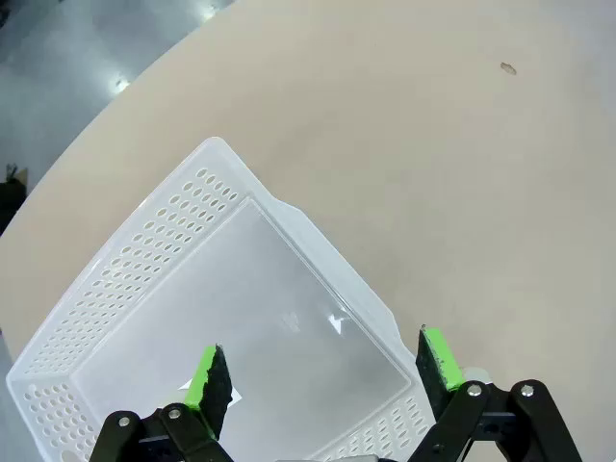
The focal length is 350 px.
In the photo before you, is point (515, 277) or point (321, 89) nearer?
point (515, 277)

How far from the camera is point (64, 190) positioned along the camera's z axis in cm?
29.0

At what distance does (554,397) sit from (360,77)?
11.75 inches

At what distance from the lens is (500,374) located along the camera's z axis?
0.211 metres

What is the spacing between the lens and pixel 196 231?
0.806ft

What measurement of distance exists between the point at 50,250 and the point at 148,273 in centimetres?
14.6

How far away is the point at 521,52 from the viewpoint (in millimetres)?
241

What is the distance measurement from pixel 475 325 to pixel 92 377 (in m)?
0.323

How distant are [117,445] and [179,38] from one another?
1636 mm

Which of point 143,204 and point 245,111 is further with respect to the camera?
point 245,111

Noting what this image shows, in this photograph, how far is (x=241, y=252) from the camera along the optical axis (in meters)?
0.252

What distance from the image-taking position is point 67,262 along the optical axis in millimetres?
278

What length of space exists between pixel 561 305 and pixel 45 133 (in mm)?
2015

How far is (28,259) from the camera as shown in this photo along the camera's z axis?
0.289m

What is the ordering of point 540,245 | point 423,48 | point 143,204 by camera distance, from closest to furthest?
1. point 143,204
2. point 540,245
3. point 423,48

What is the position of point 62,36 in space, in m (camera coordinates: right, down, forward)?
(-1.513, -1.231, 1.508)

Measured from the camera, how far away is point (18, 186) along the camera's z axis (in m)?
1.331

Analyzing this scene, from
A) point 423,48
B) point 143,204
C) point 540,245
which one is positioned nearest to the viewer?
point 143,204

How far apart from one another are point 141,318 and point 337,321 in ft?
0.519

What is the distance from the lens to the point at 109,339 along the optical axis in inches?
10.24

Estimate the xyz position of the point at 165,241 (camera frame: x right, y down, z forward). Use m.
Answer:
(-0.098, 0.004, 0.228)

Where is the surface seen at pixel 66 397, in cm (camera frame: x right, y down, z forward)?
(-22.8, 15.3, 24.9)

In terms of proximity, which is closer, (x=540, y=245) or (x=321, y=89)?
(x=540, y=245)
